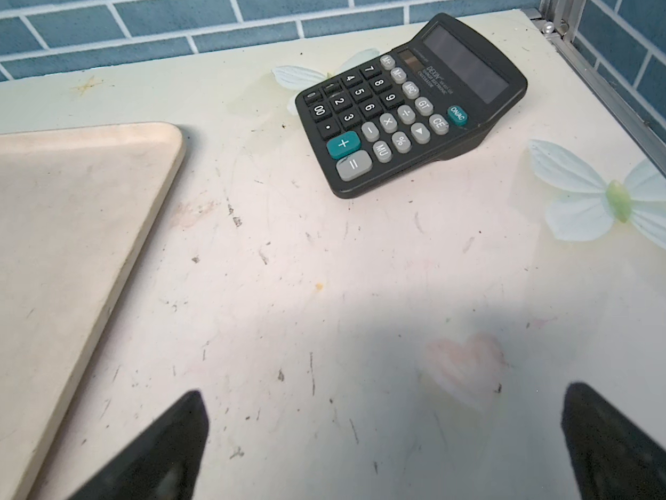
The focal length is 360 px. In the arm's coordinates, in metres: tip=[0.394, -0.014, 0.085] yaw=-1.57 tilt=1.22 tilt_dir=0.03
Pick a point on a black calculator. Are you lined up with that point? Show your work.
Black calculator: at (414, 108)
Going straight down, the gripper lands at: (392, 462)
Gap right in the image ≈ 0.023 m
Gap up in the image ≈ 0.196 m
Image right, in the arm's axes = (cos(yaw), sin(yaw)) = (cos(-1.57), sin(-1.57)) = (0.001, -1.000)
Image up, in the arm's axes = (-sin(yaw), cos(yaw)) = (1.000, 0.001)
Move = gap right * image right + gap up * image up = 0.023 * (0.001, -1.000) + 0.196 * (1.000, 0.001) = (0.196, -0.023) m
Goal = tip + move = (0.394, -0.014) + (0.196, -0.023) = (0.590, -0.037) m
Distance to move = sqrt(0.196^2 + (-0.023)^2) = 0.197 m
Lined up (within 0.02 m)? 0.197 >= 0.02, so no
